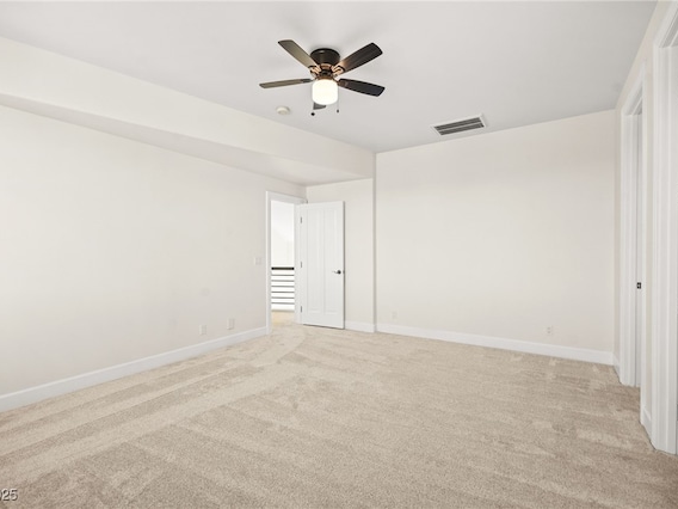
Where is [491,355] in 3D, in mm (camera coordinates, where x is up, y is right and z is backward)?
(-1249, 1883, -4453)

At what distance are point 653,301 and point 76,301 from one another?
4.65m

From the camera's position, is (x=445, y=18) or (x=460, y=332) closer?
(x=445, y=18)

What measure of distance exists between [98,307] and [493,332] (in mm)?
4698

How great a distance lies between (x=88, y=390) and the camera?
3312mm

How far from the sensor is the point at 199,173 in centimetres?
450

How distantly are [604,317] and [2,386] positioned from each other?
5.96m

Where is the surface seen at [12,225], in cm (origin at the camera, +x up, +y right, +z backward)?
(24, -273, -293)

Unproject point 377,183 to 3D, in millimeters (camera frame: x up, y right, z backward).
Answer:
(1165, 636, -5866)

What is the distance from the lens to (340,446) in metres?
2.37

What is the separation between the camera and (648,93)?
2572 millimetres

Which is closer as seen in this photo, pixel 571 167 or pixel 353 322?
pixel 571 167

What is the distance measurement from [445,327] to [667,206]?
330 centimetres

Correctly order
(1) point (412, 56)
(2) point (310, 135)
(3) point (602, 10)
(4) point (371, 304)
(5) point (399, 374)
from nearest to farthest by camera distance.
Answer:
(3) point (602, 10), (1) point (412, 56), (5) point (399, 374), (2) point (310, 135), (4) point (371, 304)

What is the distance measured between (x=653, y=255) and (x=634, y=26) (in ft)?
5.28

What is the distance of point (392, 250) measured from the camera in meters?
5.70

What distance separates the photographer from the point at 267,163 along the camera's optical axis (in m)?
4.67

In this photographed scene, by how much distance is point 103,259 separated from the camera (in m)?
3.54

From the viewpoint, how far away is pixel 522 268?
4.65 m

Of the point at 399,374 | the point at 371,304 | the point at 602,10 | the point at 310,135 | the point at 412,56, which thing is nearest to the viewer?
the point at 602,10

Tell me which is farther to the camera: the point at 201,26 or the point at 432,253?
the point at 432,253

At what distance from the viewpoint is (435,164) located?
531cm

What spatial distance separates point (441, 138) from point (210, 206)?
330cm
